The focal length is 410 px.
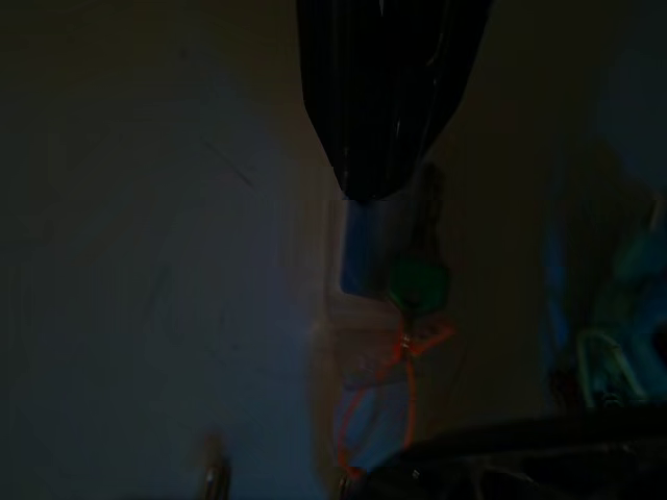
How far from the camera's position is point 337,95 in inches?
2.62

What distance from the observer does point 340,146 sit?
0.075 m
